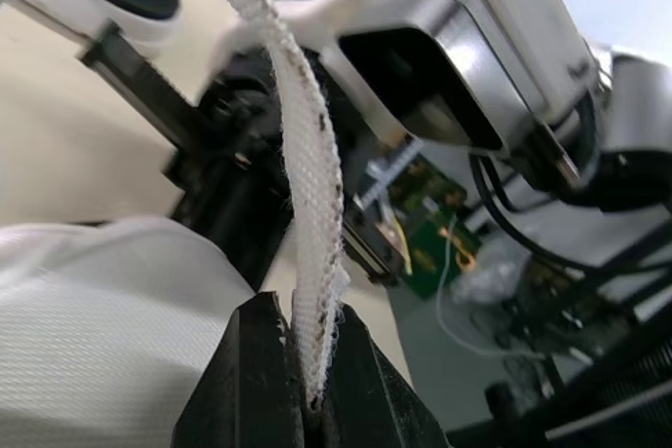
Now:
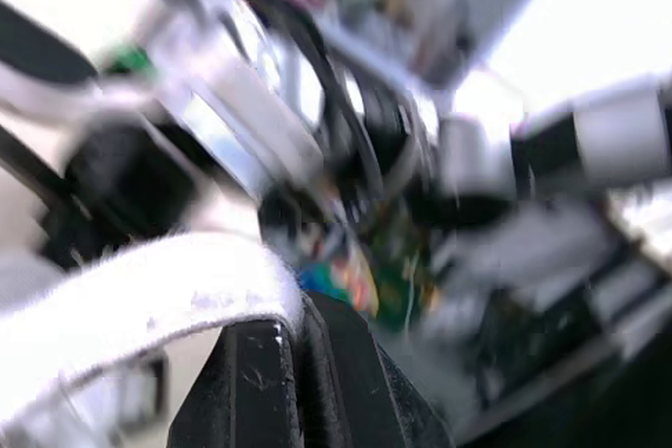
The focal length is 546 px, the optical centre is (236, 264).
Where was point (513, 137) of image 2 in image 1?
out of view
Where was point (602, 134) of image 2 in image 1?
out of view
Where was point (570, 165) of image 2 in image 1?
out of view
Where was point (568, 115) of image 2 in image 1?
out of view
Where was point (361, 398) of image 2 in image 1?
on the gripper
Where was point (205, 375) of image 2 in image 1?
on the gripper
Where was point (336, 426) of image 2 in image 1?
on the gripper
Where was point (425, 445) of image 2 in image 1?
on the gripper
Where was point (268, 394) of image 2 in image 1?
on the gripper
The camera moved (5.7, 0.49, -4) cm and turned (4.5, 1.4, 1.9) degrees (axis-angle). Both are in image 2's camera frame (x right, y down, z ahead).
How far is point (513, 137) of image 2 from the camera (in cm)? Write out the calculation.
Same point in image 1: out of view, so can't triangulate
Depth ≈ 31.2 cm
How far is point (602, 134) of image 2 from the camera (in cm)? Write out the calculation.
Same point in image 1: out of view, so can't triangulate
Depth ≈ 28.5 cm
